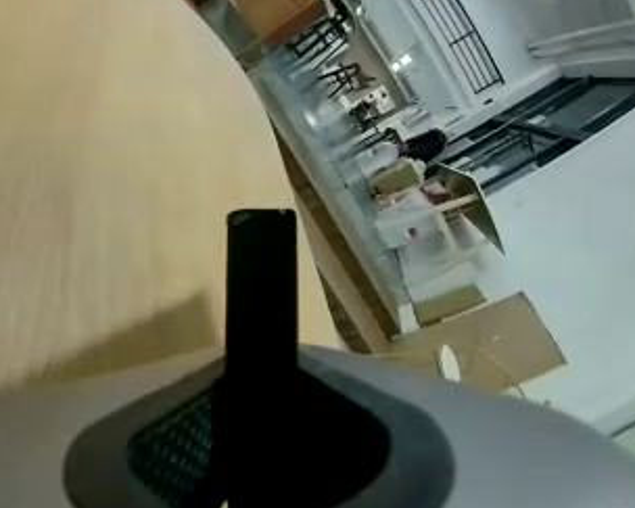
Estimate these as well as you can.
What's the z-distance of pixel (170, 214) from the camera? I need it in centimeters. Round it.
23 centimeters
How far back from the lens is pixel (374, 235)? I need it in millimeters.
2205 millimeters
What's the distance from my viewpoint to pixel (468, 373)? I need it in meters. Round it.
1.79 meters
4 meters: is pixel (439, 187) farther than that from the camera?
no
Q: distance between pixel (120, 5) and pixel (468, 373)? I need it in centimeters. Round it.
213 centimeters
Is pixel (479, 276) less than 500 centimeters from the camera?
yes
